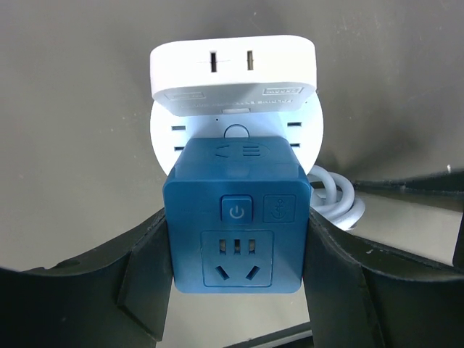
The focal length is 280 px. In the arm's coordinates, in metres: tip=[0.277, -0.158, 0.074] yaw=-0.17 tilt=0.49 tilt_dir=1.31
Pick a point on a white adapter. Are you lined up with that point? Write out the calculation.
White adapter: at (235, 87)
Where the gripper would land: (237, 210)
Error right in the image ~ -0.001 m
Error up in the image ~ 0.064 m
Image right, in the arm's axes = (cos(yaw), sin(yaw)) = (cos(-0.17), sin(-0.17)) = (0.986, -0.169)
Image up, in the arm's axes = (-sin(yaw), cos(yaw)) = (0.169, 0.986)
Move = error right * image right + error up * image up = -0.001 * (0.986, -0.169) + 0.064 * (0.169, 0.986) = (0.010, 0.063) m
Goal = tip + move = (0.277, -0.158) + (0.010, 0.063) = (0.287, -0.095) m
Distance to move = sqrt(0.010**2 + 0.063**2) = 0.064 m
Lined up (within 0.02 m)? 0.064 >= 0.02, so no
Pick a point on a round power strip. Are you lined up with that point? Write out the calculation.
Round power strip: at (301, 126)
Where the gripper would land: (237, 210)
Error right in the image ~ 0.038 m
Error up in the image ~ 0.038 m
Image right, in the arm's axes = (cos(yaw), sin(yaw)) = (cos(-0.17), sin(-0.17)) = (0.986, -0.169)
Image up, in the arm's axes = (-sin(yaw), cos(yaw)) = (0.169, 0.986)
Move = error right * image right + error up * image up = 0.038 * (0.986, -0.169) + 0.038 * (0.169, 0.986) = (0.044, 0.031) m
Goal = tip + move = (0.277, -0.158) + (0.044, 0.031) = (0.321, -0.127) m
Distance to move = sqrt(0.044**2 + 0.031**2) = 0.054 m
Lined up (within 0.02 m)? 0.054 >= 0.02, so no
